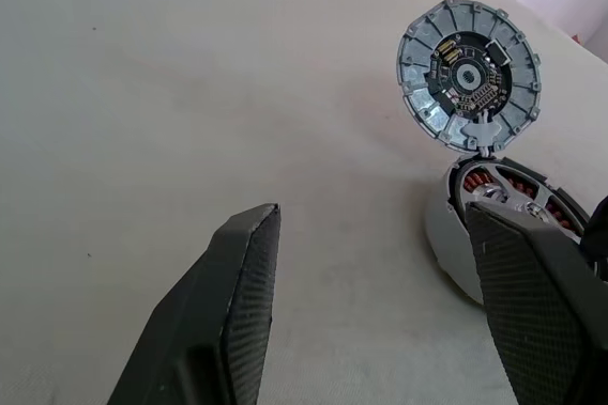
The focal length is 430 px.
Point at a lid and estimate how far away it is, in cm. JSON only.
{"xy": [467, 63], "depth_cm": 22.1}
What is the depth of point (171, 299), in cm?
6.7
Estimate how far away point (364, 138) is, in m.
0.233
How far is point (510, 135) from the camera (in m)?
0.219
